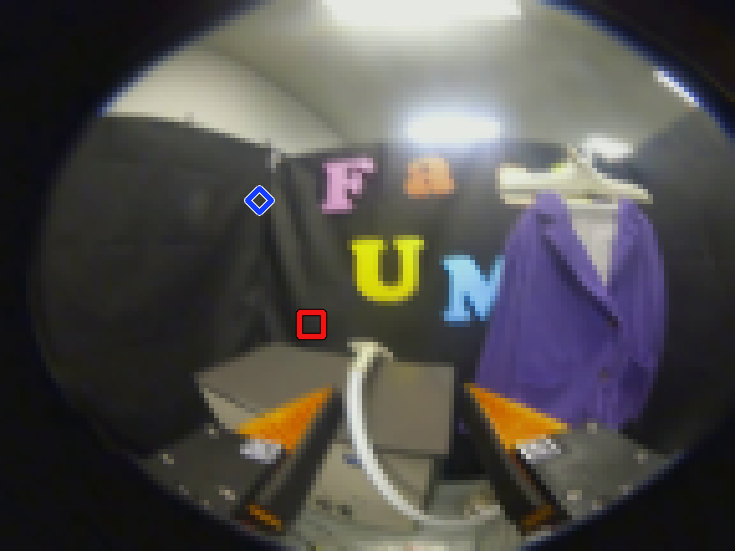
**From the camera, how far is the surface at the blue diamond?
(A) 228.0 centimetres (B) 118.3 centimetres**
B

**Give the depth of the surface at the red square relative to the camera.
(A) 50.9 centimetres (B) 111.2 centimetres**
B

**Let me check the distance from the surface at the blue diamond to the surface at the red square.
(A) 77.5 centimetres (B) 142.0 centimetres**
A

